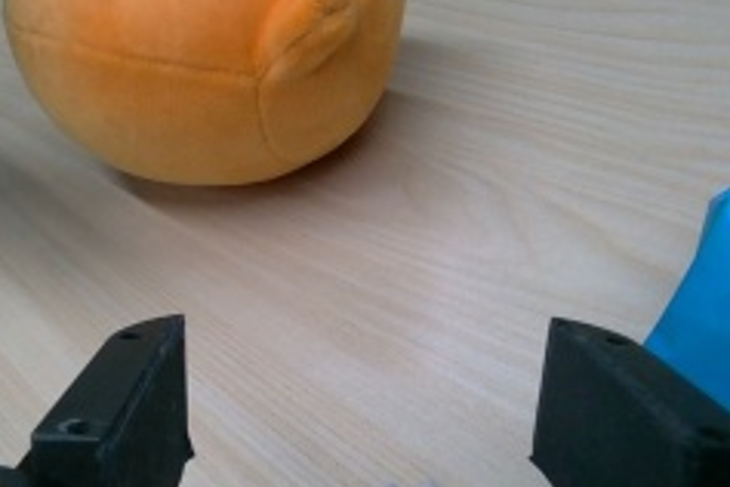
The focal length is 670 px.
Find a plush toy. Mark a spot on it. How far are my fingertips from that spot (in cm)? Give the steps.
Where the fingertips would meet: at (351, 353), depth ≈ 11.2 cm
Plush toy: at (204, 50), depth ≈ 19.6 cm
Forward = object depth - fingertip depth = 19.6 - 11.2 = 8.4 cm
Right of the fingertips ≈ -3.6 cm
Down from the fingertips ≈ -8.4 cm
Total distance = √(forward² + right² + down²) = √(8.4² + (-3.6)² + (-8.4)²) = 12.4 cm
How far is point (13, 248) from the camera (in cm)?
28.0
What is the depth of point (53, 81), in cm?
22.1
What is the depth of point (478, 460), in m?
0.16
